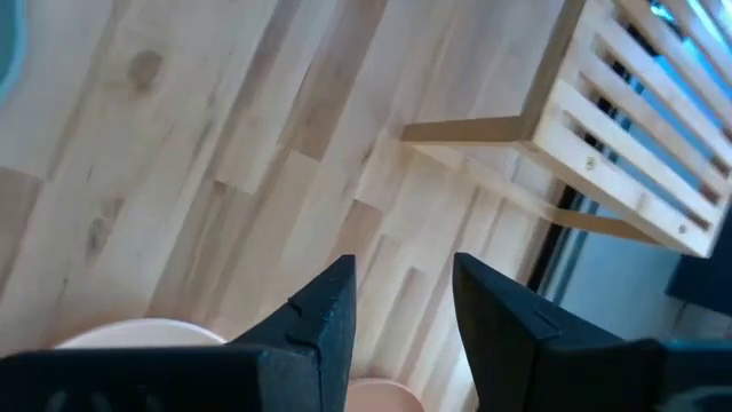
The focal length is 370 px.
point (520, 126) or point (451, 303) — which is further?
point (451, 303)

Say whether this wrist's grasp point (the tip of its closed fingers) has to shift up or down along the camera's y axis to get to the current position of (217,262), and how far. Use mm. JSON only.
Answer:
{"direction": "down", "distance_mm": 30}

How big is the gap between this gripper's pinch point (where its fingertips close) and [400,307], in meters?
0.313

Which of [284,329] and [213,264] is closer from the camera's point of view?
[284,329]

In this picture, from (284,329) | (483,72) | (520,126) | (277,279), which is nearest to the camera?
(284,329)

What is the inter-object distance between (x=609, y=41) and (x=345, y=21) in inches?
8.28

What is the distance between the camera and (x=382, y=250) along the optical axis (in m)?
0.386

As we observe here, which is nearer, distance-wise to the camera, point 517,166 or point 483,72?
point 483,72

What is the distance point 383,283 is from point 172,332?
20.0cm

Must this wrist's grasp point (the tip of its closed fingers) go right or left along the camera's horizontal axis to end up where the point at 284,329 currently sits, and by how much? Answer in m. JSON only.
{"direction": "left", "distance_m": 0.026}

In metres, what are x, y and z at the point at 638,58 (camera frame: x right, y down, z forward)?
(0.183, -0.101, 0.253)

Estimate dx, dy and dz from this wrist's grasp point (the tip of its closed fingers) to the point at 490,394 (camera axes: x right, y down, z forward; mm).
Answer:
(15, 23, -28)

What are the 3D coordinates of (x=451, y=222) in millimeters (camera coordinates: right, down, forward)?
(88, 19, 419)

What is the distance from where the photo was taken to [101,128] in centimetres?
26.9

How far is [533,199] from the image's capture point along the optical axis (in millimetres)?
464

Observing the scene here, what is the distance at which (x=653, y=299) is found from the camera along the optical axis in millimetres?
2358

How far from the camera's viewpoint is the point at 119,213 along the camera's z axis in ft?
0.924

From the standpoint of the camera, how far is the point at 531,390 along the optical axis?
0.065 m

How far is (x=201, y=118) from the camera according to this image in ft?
0.971

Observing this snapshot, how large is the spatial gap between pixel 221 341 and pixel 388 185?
0.210 meters

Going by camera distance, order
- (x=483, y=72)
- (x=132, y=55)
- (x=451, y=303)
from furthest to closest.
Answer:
1. (x=451, y=303)
2. (x=483, y=72)
3. (x=132, y=55)

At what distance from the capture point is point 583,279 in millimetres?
2005

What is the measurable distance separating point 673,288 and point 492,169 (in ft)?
9.250

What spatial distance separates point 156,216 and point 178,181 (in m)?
0.033

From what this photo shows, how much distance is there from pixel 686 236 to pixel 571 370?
13.99 inches

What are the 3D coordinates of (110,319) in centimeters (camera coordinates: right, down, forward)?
(-20.8, 9.0, 29.0)

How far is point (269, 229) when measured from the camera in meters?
0.333
